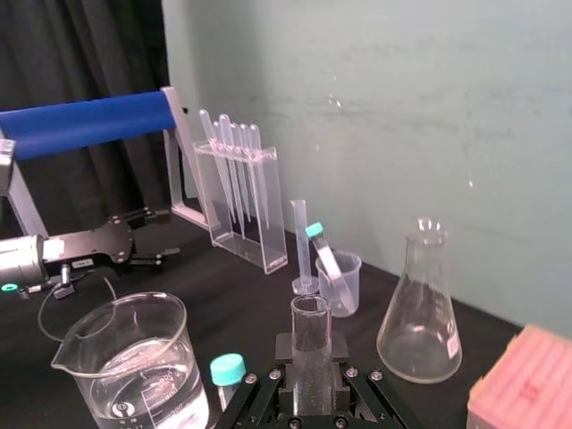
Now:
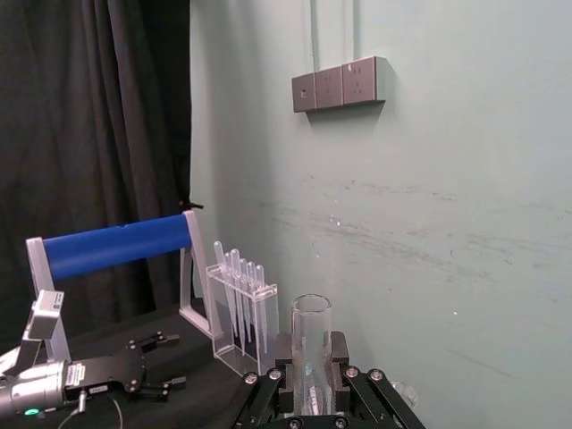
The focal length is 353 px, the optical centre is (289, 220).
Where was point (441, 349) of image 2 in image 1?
[453, 226]
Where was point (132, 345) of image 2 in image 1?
[116, 220]
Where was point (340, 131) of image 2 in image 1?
out of view
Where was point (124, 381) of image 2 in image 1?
[111, 253]
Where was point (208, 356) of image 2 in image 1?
[206, 245]
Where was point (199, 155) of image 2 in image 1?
[177, 52]
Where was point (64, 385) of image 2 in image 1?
[42, 259]
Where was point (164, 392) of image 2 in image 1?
[158, 262]
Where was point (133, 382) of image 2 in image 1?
[121, 253]
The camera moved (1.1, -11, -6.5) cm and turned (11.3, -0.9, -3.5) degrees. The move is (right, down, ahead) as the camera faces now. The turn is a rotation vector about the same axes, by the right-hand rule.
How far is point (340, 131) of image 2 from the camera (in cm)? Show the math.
Match in image 1: out of view, so can't triangulate
Depth by eye ≈ 87.6 cm
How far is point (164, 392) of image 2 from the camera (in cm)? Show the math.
Match in image 1: (158, 262)
Lens distortion: small
Corrected for the turn = (158, 262) rotated by (-11.3, 0.9, 3.5) degrees = (154, 326)
Parallax in y = 326 − 392 = -66 px
Pixels from centre = 326 − 220 = 106 px
Depth = (focal length × move down − pixels from centre × move ahead) / parallax = (353 × (-11) − 106 × (-6.5)) / (-66) = (-3883 − (-689)) / (-66) = -3194 / (-66) = 48.4 cm
